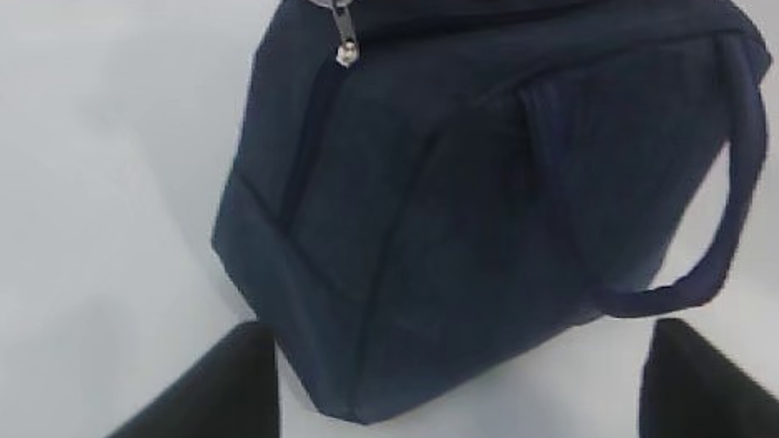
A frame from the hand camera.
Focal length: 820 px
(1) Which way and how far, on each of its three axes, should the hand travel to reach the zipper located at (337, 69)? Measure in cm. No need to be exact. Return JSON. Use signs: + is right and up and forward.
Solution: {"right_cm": -4, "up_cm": 0, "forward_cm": 17}
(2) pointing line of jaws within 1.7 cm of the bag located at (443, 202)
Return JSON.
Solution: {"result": false}
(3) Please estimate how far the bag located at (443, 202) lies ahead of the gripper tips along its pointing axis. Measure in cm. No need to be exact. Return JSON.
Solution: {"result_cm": 16}
